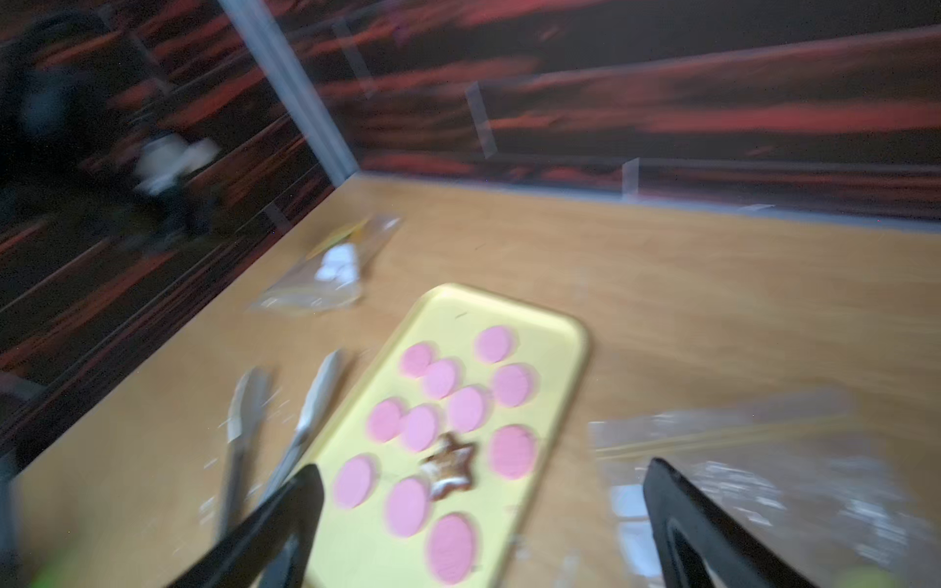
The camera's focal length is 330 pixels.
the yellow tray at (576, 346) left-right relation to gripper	right
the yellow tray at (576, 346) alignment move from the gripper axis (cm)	right by 10.0 / down by 10.9
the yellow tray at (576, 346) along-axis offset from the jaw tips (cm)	21.6
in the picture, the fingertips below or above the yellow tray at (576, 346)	below
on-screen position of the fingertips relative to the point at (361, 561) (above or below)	above
